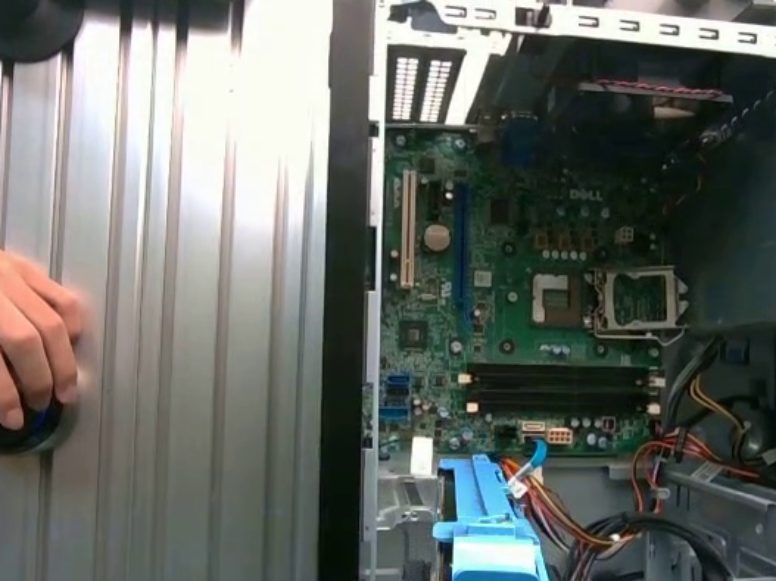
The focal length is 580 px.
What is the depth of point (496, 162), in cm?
44.6
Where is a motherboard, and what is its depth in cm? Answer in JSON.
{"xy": [532, 305], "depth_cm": 44.6}
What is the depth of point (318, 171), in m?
0.45
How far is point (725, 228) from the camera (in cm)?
39.1
